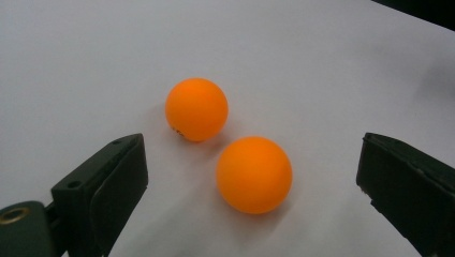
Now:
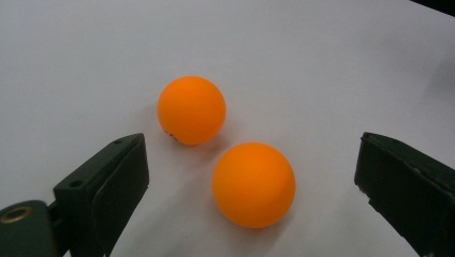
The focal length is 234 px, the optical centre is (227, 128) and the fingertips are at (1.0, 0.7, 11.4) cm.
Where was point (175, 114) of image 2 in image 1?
[182, 113]
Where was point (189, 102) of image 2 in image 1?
[195, 101]
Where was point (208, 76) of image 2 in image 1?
[212, 78]
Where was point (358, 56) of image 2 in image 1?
[353, 62]
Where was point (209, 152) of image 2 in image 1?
[213, 148]
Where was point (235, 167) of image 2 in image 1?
[237, 156]
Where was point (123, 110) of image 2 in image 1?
[132, 111]
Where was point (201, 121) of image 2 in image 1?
[206, 118]
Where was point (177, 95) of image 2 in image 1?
[184, 96]
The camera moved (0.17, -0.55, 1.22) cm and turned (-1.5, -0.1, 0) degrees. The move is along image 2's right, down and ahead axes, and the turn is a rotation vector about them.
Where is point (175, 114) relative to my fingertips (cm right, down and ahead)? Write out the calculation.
In image 1: (182, 113)
Lens distortion: small
With the camera's turn undone = (182, 113) rotated by (1.5, 0.1, 0) degrees = (182, 107)
Shift in x = 182 − 175 = 7 px, too small to triangulate
Depth ≈ 12.4 cm
Right of the camera = (x − centre x) × depth / focal length = (175 − 227) × 12.4 / 234 = -2.8 cm
Down from the camera = (y − centre y) × depth / focal length = (114 − 128) × 12.4 / 234 = -0.7 cm
Offset = (right, down, depth) − fingertips = (-2.8, -0.7, 12.4) − (1.0, 0.7, 11.4) = (-3.8, -1.4, 1.0) cm
Between the fingers? maybe
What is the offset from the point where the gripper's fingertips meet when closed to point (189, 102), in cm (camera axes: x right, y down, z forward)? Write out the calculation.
In image 1: (195, 101)
Lens distortion: small
With the camera's turn undone = (195, 101) rotated by (1.5, 0.1, 0) degrees = (195, 95)
Shift in y = 95 − 102 = -7 px, too small to triangulate
Depth ≈ 12.4 cm
Right of the camera = (x − centre x) × depth / focal length = (189 − 227) × 12.4 / 234 = -2.0 cm
Down from the camera = (y − centre y) × depth / focal length = (102 − 128) × 12.4 / 234 = -1.4 cm
Offset = (right, down, depth) − fingertips = (-2.0, -1.4, 12.4) − (1.0, 0.7, 11.4) = (-3.0, -2.1, 1.0) cm
Between the fingers? no
